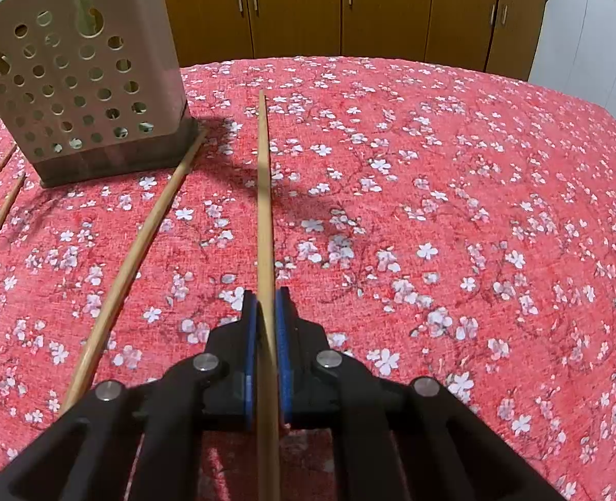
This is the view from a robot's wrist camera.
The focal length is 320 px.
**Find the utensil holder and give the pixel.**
(83, 89)

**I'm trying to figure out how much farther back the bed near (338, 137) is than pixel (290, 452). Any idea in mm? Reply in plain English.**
I can't see the bed here.

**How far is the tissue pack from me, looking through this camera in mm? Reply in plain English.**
The camera can't see the tissue pack from here.

